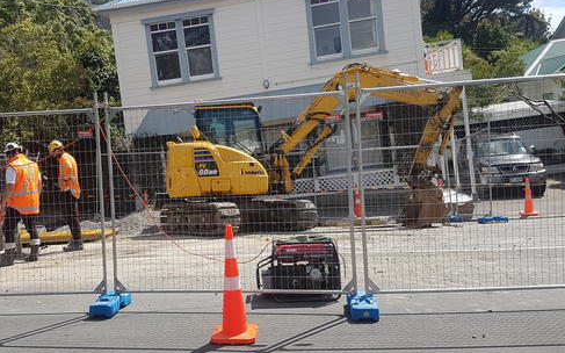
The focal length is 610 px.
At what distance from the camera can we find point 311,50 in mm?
20199

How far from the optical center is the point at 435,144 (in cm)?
1303

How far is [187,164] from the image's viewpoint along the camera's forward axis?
41.0ft

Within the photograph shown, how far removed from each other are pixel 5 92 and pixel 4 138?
5311mm

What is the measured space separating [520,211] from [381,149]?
514cm

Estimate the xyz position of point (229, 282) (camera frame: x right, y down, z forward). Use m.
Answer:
(-0.48, 0.95, 5.47)

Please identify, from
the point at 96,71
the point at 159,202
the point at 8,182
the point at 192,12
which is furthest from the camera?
the point at 96,71

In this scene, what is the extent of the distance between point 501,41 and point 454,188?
41780 millimetres

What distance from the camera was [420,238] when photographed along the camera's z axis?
11298 mm

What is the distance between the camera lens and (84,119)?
52.9ft

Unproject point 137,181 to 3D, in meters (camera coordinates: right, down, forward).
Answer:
(-2.00, 0.07, 8.31)

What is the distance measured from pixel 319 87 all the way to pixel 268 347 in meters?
15.1

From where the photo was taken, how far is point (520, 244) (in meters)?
10.3

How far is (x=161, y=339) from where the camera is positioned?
568 centimetres

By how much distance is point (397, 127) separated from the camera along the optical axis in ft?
39.9

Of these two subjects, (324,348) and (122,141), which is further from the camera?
(122,141)

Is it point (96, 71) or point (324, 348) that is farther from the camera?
point (96, 71)

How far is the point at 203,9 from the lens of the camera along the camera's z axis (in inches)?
796

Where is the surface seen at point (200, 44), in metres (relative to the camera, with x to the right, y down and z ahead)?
(-2.78, -4.44, 20.46)

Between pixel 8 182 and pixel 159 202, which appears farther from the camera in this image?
pixel 159 202

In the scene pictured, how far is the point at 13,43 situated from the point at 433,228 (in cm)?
1611

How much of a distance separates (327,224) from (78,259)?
535 cm

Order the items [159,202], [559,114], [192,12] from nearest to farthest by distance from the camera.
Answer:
[559,114] → [159,202] → [192,12]
